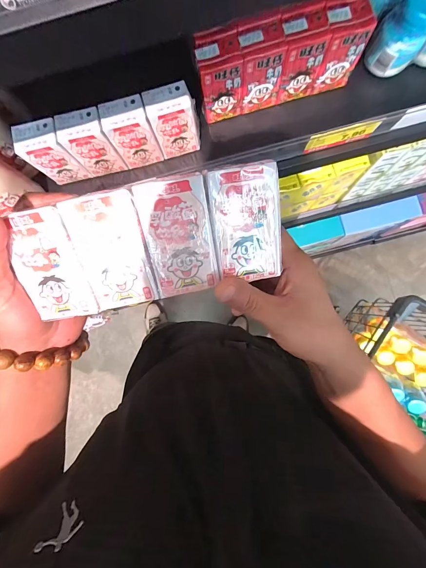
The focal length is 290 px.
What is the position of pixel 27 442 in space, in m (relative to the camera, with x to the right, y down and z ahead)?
(-0.174, 0.148, 0.267)

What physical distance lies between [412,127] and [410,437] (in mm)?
378

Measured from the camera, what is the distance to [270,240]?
0.715 ft

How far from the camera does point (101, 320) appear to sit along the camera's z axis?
1.093 meters

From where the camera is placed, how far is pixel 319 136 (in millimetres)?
353

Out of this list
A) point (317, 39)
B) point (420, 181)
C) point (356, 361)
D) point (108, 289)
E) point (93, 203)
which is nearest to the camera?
point (93, 203)

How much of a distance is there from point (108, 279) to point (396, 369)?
2.696ft

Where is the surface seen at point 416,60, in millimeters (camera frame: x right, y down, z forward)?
(261, -288, 368)

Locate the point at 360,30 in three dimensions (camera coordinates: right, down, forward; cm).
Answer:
(15.8, -27.3, 30.8)

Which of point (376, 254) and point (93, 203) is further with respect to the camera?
point (376, 254)

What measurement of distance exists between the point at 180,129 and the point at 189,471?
35.1cm

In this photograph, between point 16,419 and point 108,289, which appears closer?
point 108,289

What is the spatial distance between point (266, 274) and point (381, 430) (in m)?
0.186

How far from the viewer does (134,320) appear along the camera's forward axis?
1402 millimetres

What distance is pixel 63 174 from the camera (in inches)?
14.66

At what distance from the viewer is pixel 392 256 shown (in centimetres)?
134.9

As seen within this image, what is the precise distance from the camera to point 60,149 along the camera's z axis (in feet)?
1.067

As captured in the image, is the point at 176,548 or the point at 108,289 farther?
the point at 108,289

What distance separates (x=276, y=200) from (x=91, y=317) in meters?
0.991

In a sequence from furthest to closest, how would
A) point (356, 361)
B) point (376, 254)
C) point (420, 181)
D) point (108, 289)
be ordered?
point (376, 254) > point (420, 181) > point (356, 361) > point (108, 289)

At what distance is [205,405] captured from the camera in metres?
0.268

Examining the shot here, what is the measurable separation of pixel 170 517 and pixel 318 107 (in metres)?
0.472

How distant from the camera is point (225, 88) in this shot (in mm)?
343
